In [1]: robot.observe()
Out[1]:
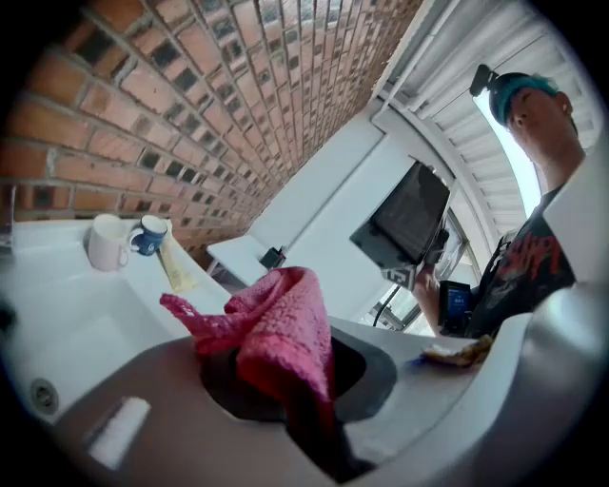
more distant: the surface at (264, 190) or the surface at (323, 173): The surface at (323, 173)
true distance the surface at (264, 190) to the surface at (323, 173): 22.3 inches
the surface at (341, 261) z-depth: 49.8 inches
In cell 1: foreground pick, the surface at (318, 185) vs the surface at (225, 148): The surface at (225, 148)
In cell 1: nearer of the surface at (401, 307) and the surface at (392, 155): The surface at (392, 155)
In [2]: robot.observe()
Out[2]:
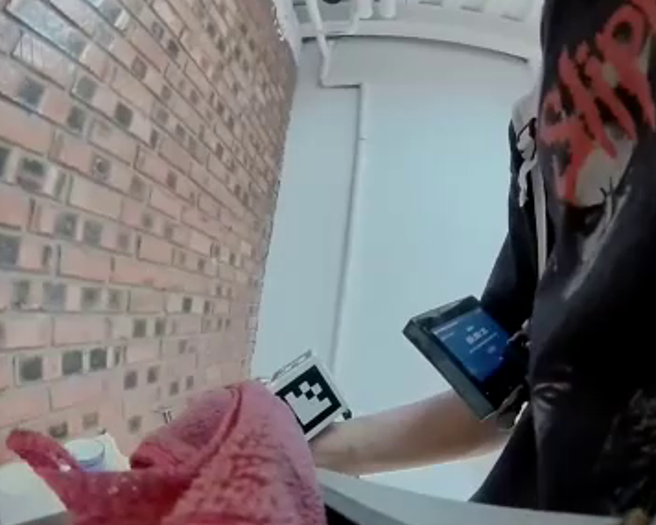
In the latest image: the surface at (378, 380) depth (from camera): 45.4 inches
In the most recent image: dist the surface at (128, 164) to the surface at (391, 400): 49.0 inches
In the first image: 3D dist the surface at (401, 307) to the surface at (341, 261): 52.6 inches
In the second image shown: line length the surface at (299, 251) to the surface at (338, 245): 7.2 inches
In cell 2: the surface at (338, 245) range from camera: 51.5 inches
